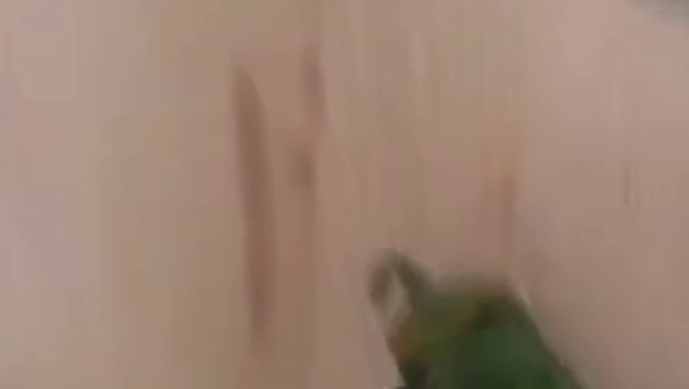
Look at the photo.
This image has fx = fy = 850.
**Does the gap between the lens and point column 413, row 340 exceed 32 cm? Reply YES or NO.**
NO.

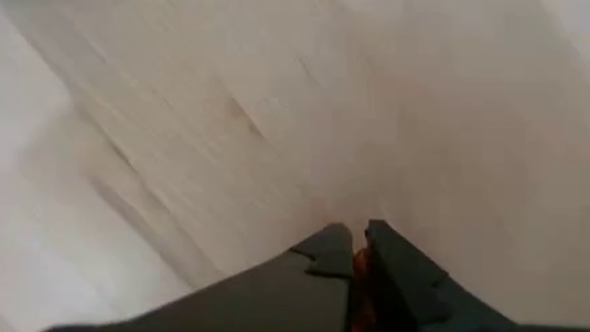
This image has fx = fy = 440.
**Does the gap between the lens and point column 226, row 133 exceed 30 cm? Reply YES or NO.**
NO.

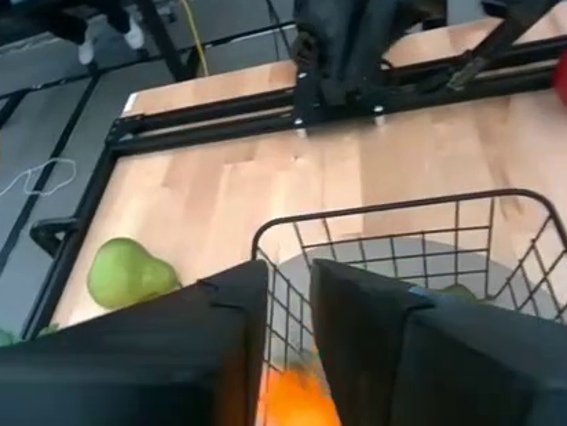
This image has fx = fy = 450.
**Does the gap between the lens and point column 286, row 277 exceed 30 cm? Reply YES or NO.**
YES.

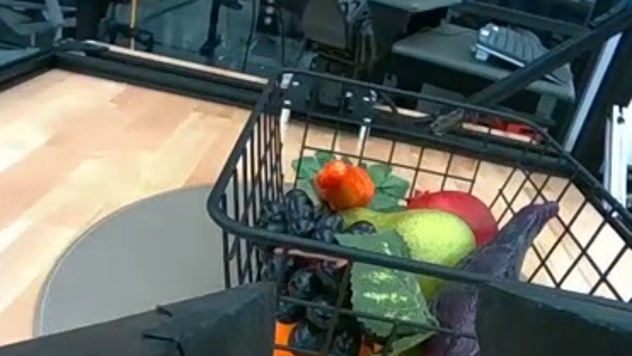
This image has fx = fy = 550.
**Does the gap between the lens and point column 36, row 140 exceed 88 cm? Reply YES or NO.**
NO.

